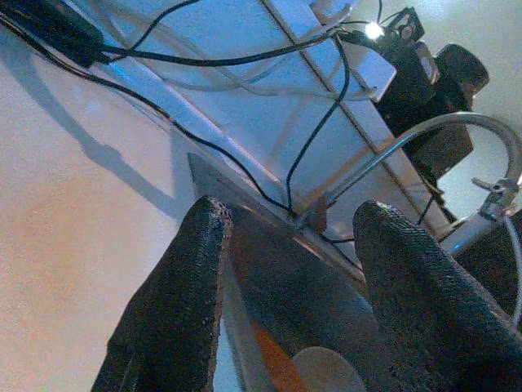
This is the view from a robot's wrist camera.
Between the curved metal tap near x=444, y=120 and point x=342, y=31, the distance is 20.3 centimeters.
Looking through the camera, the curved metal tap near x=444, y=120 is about 49.3 centimeters away.
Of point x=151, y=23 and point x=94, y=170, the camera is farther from point x=151, y=23.
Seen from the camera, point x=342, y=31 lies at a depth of 45.5 centimeters.
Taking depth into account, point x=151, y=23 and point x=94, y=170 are 22.6 centimeters apart.
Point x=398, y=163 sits 59.5 centimeters from the camera.
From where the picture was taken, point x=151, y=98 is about 40.6 centimeters away.
